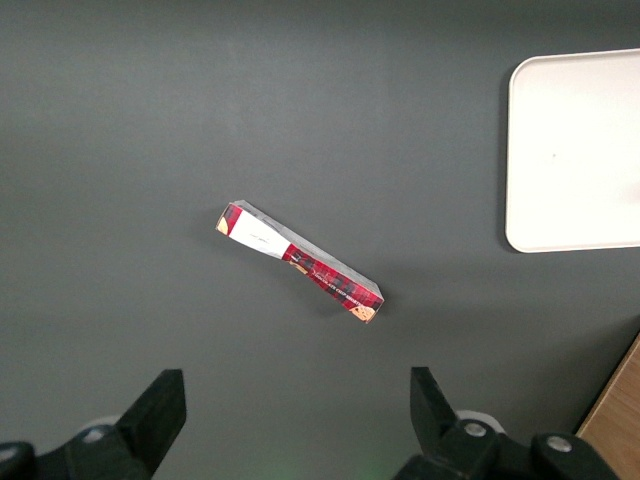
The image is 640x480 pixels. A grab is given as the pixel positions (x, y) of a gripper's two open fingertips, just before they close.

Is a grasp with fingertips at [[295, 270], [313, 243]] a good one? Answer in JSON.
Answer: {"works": true}

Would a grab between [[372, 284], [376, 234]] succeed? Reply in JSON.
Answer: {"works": false, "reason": "finger_hits_object"}

